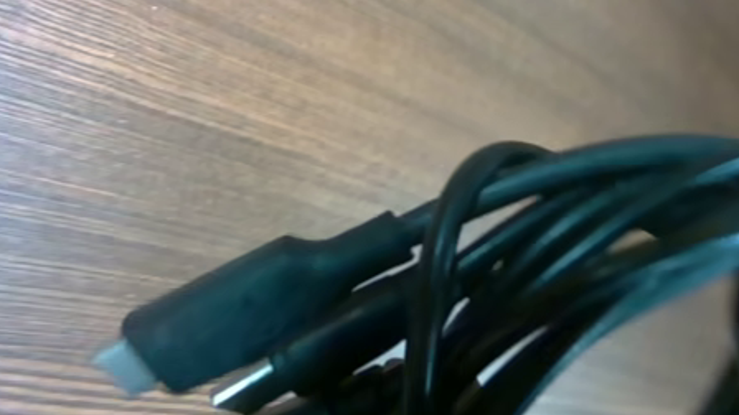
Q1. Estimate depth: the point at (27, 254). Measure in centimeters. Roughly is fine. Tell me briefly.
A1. Measured from the camera, the point at (27, 254) is 24 centimeters away.

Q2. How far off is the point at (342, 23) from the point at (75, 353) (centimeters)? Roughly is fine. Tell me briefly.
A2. From the point at (75, 353) to the point at (342, 23) it is 22 centimeters.

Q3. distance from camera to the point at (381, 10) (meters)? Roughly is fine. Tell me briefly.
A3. The camera sees the point at (381, 10) at a depth of 0.34 meters.

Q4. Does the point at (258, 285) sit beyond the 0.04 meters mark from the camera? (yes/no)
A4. yes

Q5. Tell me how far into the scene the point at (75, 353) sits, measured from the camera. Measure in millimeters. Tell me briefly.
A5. The point at (75, 353) lies at roughly 247 millimeters from the camera.

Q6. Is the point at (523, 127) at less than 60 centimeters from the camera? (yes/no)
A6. yes

